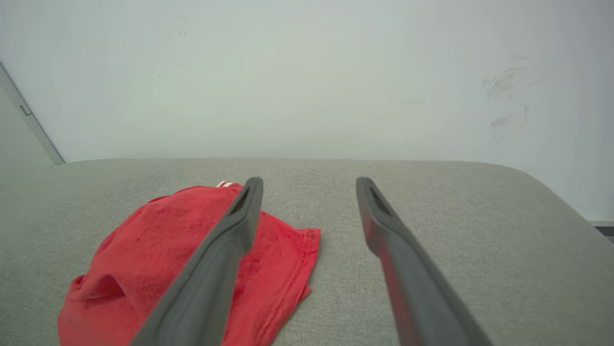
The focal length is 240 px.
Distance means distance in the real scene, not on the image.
Question: Straight-line distance, the point at <525, 176> to the point at <430, 225>? Reply in plain English.
Answer: 10 inches or so.

Question: I'm wondering how far the point at <93, 76> is from the point at <374, 311>. Reply in plain English.
Answer: About 35 inches, straight-line.

Question: depth of the point at <176, 94>
Reply in plain English.
Answer: About 25 inches.

Question: Find out if the point at <430, 225> is farther than 5 inches from the camera
Yes or no?
Answer: yes

Question: Let me know how far beyond the point at <374, 311> the point at <525, 176> sits along the viewing direction. Reply in plain English.
Answer: The point at <525, 176> is 7 inches farther back.

Question: I need to know: is the point at <478, 92> over 10 inches from the camera? Yes or no?
Answer: yes

Question: Is it the point at <127, 191> or the point at <93, 76> that's closer to the camera? Reply in plain English.
Answer: the point at <127, 191>

Question: Estimate the real-world distance between the point at <127, 191> and the point at <478, 92>. Reply in plain English.
Answer: Looks like 29 inches.

